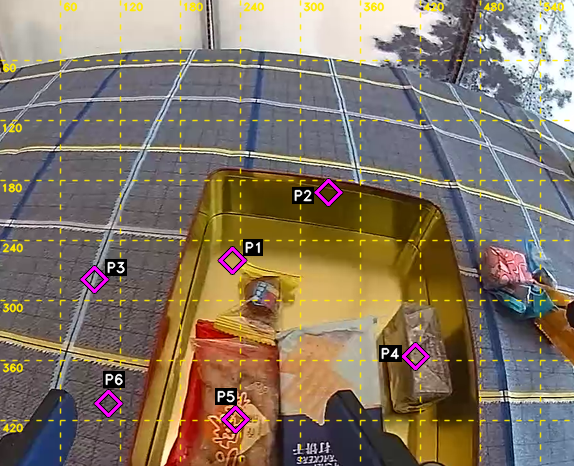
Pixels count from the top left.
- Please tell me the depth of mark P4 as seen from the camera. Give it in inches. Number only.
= 8.0
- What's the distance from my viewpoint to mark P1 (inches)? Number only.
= 10.9
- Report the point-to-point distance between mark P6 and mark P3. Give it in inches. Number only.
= 3.8
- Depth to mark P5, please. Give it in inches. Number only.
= 6.6
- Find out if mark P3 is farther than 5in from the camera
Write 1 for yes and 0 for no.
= 1
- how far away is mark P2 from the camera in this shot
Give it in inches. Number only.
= 11.1
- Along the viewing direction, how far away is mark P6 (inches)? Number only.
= 7.6
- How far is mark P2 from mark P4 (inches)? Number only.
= 5.2
